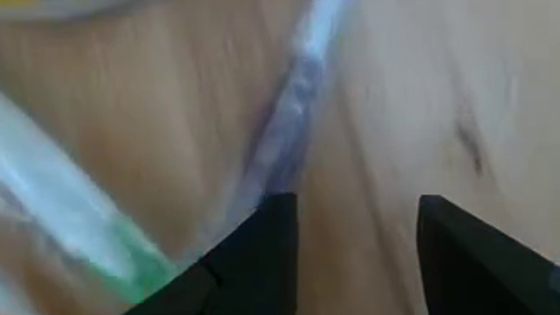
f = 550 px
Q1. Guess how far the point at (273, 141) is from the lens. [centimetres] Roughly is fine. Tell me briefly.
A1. The camera is 12 centimeters from the point at (273, 141).

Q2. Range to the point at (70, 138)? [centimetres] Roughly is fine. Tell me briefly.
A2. 13 centimeters or so.

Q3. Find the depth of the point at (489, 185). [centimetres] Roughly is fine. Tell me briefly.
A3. Roughly 12 centimeters from the viewpoint.

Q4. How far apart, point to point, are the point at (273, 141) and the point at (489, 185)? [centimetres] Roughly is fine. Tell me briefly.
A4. I get 5 centimeters.

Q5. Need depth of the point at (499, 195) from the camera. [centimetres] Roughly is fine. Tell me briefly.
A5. The camera is 12 centimeters from the point at (499, 195).

